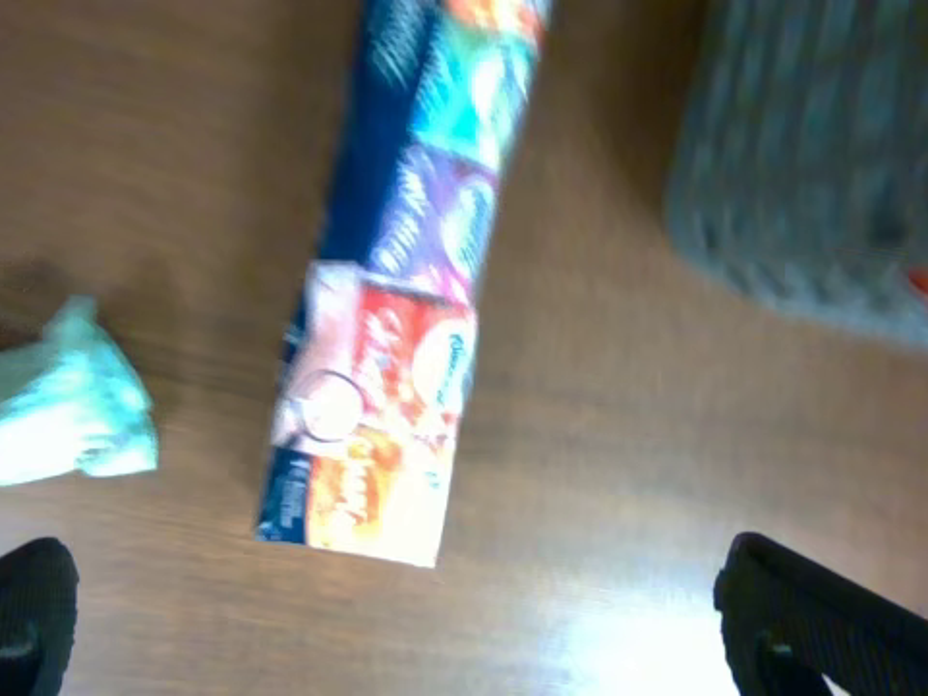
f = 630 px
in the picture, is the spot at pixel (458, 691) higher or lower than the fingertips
lower

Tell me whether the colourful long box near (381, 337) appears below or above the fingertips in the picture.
above

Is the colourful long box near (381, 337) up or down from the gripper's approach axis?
down

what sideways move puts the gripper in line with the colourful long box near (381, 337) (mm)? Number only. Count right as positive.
-12

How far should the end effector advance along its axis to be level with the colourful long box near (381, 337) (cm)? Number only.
14.9

